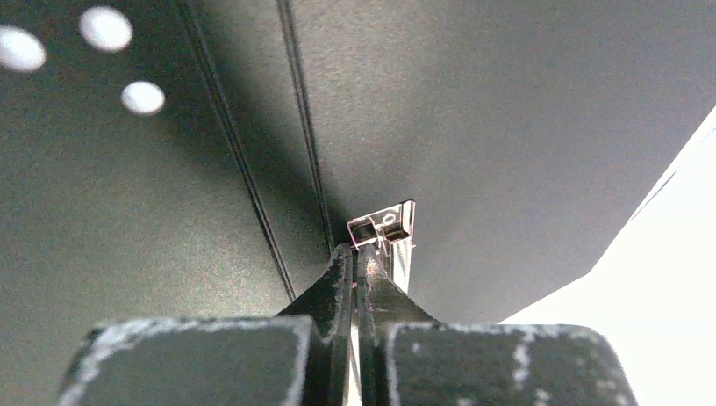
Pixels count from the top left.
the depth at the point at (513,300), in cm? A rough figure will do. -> ~29cm.
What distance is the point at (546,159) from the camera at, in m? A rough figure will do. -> ~0.17m.
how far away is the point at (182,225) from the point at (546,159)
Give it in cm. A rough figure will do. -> ~15cm.
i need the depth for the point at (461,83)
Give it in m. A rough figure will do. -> ~0.11m.
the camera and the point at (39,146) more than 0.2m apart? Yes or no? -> No.
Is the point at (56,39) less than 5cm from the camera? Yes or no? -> No.
